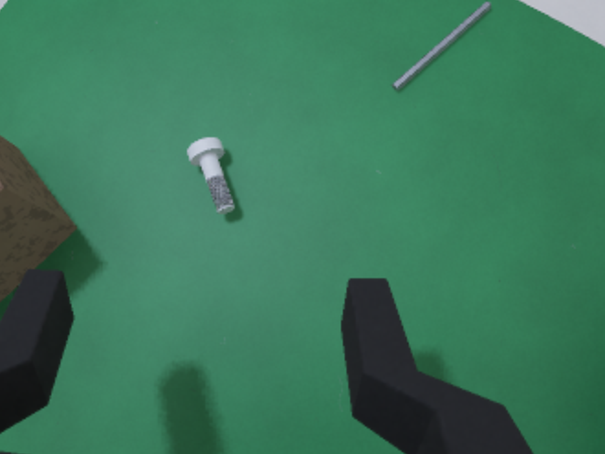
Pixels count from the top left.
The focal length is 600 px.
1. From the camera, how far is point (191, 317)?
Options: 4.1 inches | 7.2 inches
7.2 inches
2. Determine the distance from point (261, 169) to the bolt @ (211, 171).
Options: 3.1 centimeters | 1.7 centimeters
1.7 centimeters
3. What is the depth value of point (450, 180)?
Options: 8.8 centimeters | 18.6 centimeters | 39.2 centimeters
18.6 centimeters
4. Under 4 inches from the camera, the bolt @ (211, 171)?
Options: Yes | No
No
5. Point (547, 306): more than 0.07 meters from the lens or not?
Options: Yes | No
Yes
